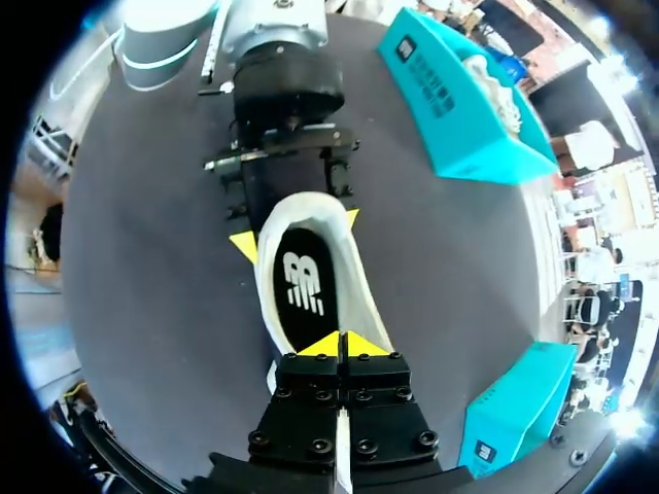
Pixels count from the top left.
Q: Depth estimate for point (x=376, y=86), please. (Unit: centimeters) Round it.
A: 30 centimeters
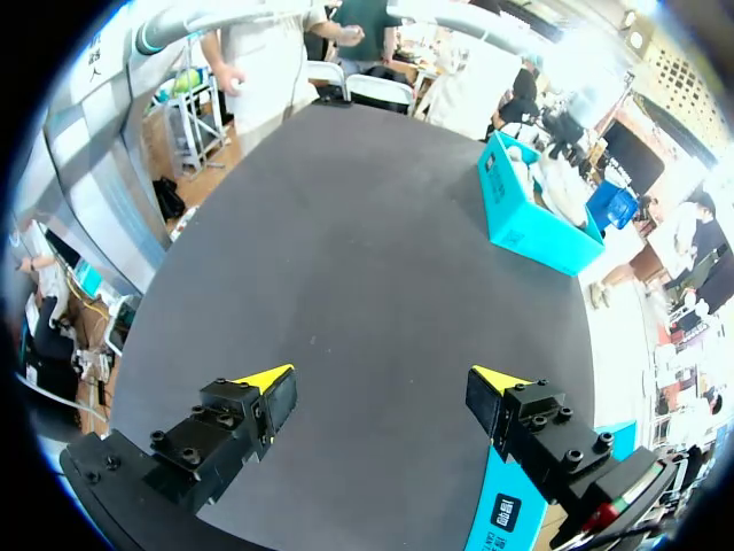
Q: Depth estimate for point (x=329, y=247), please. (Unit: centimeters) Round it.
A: 41 centimeters
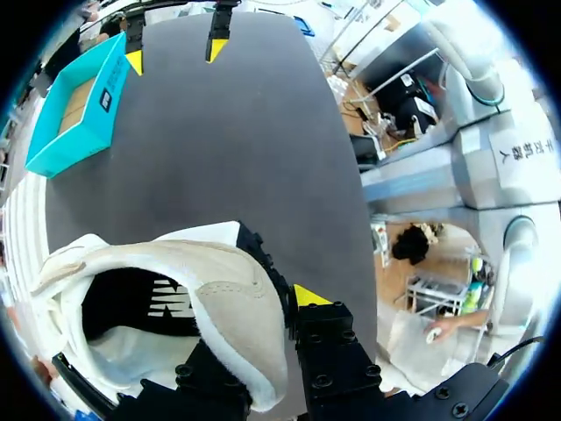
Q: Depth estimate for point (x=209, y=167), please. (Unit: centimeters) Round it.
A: 37 centimeters
